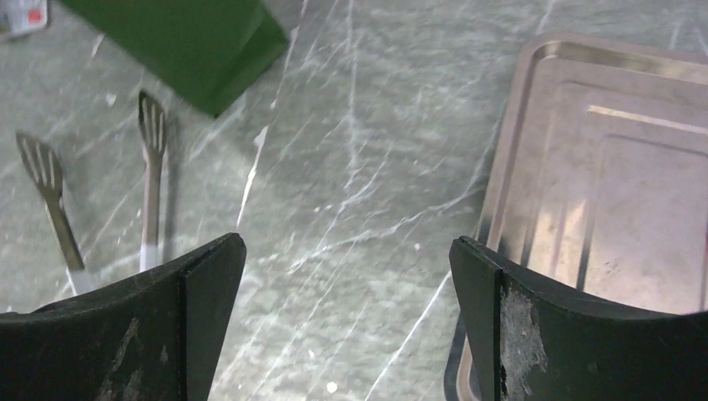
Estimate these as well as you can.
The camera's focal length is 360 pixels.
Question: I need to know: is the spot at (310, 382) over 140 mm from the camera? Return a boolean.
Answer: true

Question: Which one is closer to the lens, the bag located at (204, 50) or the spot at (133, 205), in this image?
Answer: the bag located at (204, 50)

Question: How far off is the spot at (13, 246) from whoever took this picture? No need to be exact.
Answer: approximately 347 mm

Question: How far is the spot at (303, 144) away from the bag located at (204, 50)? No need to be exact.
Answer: approximately 112 mm

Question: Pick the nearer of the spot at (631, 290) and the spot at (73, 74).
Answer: the spot at (631, 290)

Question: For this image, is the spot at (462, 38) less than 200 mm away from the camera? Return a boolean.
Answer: false

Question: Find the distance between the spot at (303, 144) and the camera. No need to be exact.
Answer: approximately 341 mm

